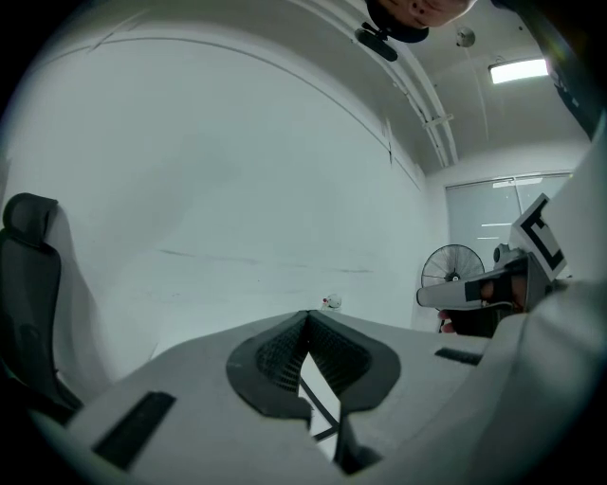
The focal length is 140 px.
### Are the camera and the point at (182, 246) separated by more than 80 centimetres?
A: No B: Yes
A

### what is distance between the point at (414, 316) and the point at (338, 144)
A: 866.8 centimetres B: 214.8 centimetres C: 431.5 centimetres D: 1741.2 centimetres
B

### What's the range from the camera to the point at (344, 337)?
A: 12.3 centimetres B: 3.3 centimetres C: 1.7 centimetres D: 6.4 centimetres
D

### In this picture, how far from the camera is the point at (181, 227)?
A: 7.3 centimetres B: 37.3 centimetres C: 21.7 centimetres D: 12.6 centimetres
B

### Measured from the camera, is the point at (360, 292) farther than the point at (414, 316)?
A: Yes B: No
B

### Tell me how far into the scene the point at (338, 144) sits, measured from the camera.
A: 38.9 centimetres B: 75.0 centimetres C: 10.5 centimetres D: 20.2 centimetres
B

